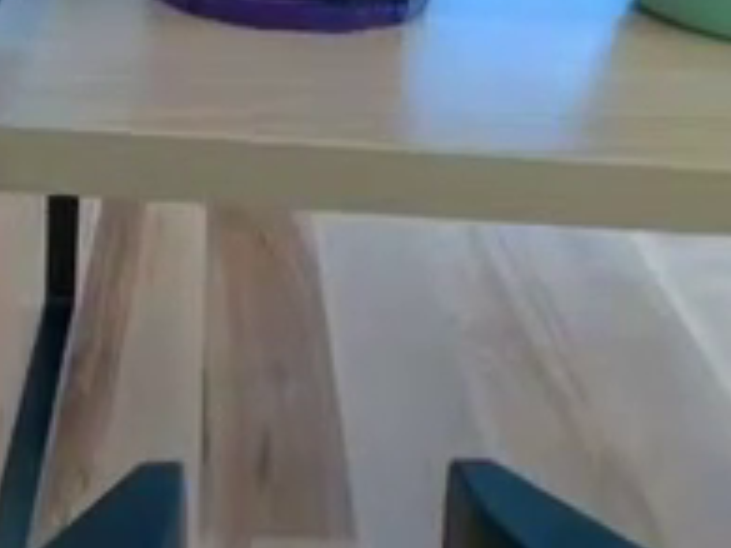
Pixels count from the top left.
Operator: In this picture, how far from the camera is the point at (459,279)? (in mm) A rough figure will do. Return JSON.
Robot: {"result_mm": 478}
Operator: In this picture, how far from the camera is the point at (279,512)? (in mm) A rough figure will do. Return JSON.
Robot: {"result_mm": 342}
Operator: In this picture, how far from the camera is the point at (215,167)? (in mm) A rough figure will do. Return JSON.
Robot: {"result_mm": 192}
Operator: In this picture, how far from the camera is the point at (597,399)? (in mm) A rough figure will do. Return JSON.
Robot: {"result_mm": 415}
